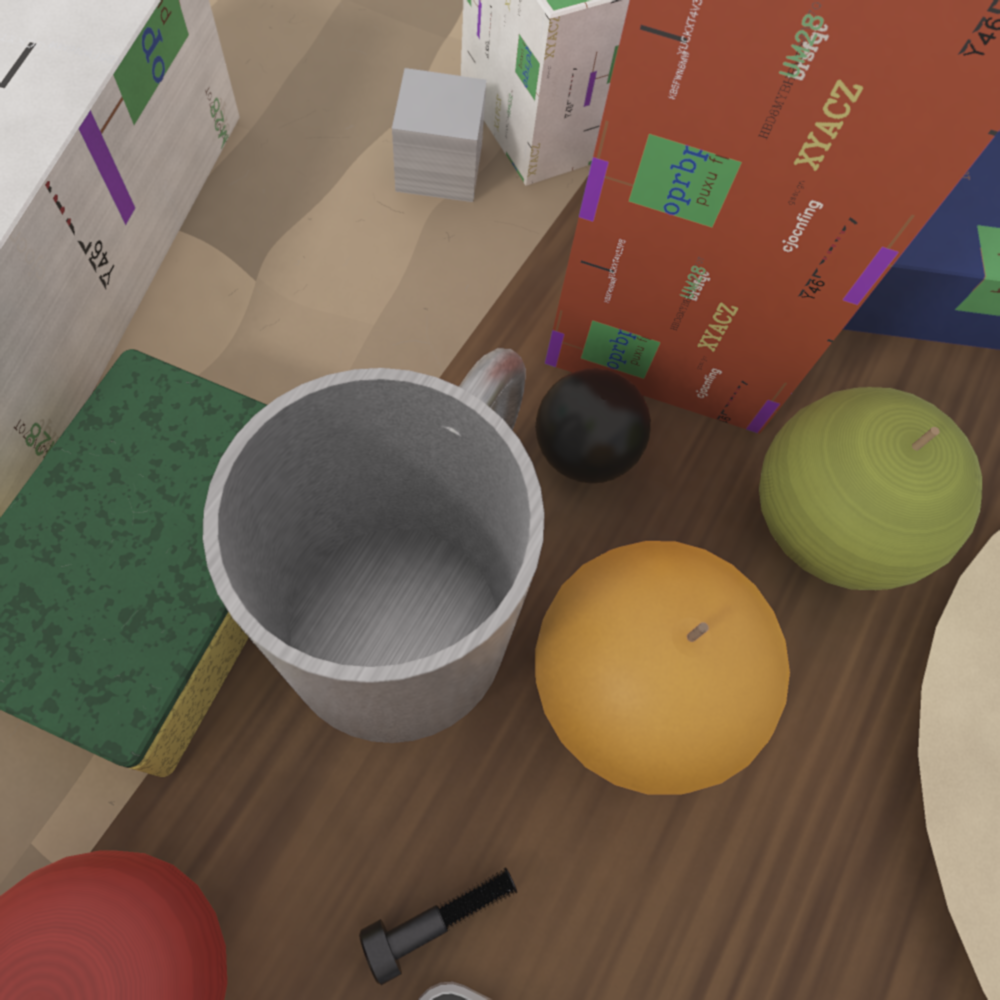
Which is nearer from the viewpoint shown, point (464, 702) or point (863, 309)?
point (464, 702)

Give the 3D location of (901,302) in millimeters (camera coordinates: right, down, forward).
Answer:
(154, -76, 315)

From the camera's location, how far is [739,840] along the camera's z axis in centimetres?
25.4

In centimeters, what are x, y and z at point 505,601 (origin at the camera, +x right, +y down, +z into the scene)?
(0.1, 2.1, 17.3)

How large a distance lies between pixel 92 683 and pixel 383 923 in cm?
10.6

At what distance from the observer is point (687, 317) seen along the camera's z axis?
0.27m

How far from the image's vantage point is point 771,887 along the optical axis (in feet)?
0.82

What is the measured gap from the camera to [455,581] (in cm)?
27.6

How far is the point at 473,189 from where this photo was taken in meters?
0.34

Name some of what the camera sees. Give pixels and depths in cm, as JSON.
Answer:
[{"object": "mug", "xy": [381, 541], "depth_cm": 27.9}, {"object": "block", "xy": [438, 134], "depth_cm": 31.6}]

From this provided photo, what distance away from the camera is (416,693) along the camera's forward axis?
185 millimetres

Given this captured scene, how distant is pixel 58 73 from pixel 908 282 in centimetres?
29.9

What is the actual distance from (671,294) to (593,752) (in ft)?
0.47

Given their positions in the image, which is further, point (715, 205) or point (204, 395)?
point (204, 395)

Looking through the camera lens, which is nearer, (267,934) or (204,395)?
(267,934)

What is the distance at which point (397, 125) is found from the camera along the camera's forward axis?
0.32m

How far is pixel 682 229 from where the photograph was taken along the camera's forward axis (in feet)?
0.77

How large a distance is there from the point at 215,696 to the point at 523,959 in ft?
0.40
